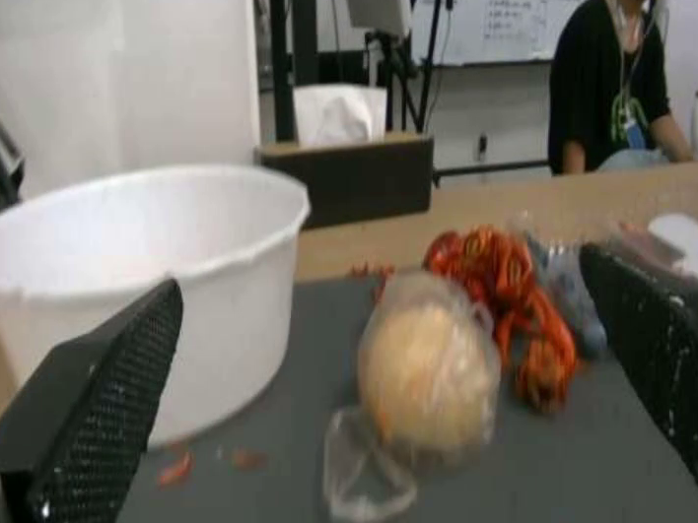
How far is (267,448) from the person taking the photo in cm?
29.4

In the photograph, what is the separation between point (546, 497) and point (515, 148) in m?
2.889

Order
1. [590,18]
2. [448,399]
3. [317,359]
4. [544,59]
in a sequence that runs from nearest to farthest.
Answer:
[448,399] < [317,359] < [590,18] < [544,59]

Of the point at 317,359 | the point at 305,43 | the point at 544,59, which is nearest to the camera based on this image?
the point at 317,359

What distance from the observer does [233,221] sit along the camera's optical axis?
0.422 meters

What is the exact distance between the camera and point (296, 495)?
264 mm

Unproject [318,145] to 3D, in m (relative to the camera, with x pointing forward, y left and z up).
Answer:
(0.608, 0.038, 0.111)

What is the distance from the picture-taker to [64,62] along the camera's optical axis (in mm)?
591

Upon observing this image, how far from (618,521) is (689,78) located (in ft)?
10.811

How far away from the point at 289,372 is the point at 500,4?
8.304ft

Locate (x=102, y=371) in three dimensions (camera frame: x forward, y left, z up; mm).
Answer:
(84, 44, -15)

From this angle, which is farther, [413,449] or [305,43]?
[305,43]

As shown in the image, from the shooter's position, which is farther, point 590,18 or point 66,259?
point 590,18

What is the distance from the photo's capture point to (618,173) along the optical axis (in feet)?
2.670

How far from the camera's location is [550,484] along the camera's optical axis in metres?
0.268

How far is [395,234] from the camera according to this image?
59.1 centimetres

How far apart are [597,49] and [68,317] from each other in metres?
1.947

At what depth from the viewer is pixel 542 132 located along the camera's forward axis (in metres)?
2.934

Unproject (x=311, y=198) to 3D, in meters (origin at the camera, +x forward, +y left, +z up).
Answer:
(0.595, 0.047, 0.059)

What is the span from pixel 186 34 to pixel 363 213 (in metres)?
0.276

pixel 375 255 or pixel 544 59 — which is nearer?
pixel 375 255

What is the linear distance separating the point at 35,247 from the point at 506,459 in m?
0.349

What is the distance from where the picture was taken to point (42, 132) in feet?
1.984
